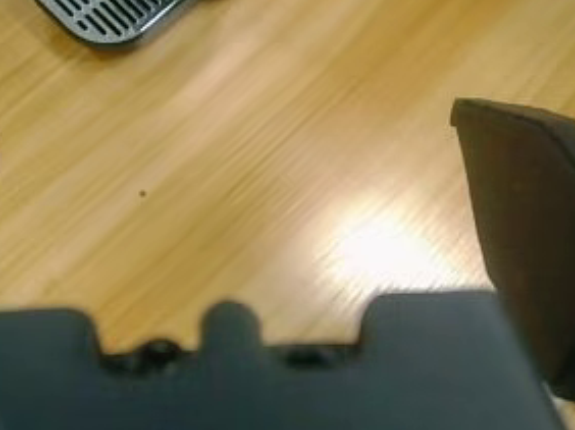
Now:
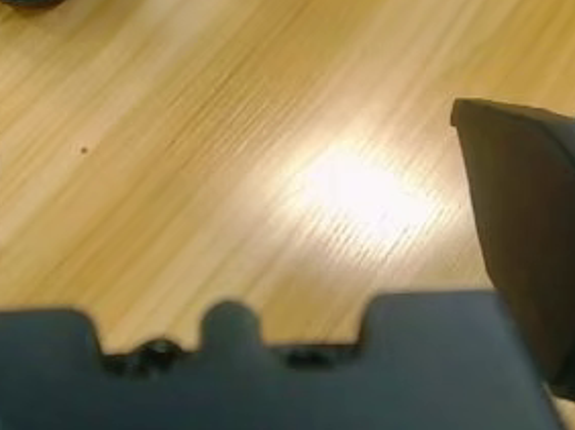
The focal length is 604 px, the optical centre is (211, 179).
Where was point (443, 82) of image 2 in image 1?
hidden
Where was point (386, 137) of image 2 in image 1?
[436, 211]
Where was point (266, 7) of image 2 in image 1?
[330, 73]
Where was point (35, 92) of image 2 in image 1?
[102, 133]
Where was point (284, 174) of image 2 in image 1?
[334, 237]
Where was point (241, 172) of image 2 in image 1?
[292, 231]
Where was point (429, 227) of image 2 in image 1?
hidden
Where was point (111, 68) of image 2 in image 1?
[176, 117]
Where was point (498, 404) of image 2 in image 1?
on the gripper
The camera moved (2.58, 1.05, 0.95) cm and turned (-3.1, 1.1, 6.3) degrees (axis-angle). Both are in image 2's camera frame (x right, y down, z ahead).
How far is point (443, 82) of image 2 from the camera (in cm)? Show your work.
Match in image 1: hidden, so can't triangulate
Depth by eye ≈ 37.4 cm
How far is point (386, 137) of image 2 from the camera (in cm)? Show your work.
Match in image 1: (436, 211)
Lens distortion: small
Corrected for the turn = (436, 211) rotated by (3.1, -1.1, -6.3) degrees = (423, 154)
Disparity in x = 423 - 386 = 37 px
Pixels from centre = 423 - 211 = 212 px
Depth = (focal length * move right - pixels from centre * move ahead) / disparity = (604 * 2.58 - 212 * 0.95) / 37 = (1558.32 - 201.4) / 37 = 1356.92 / 37 = 36.7 cm
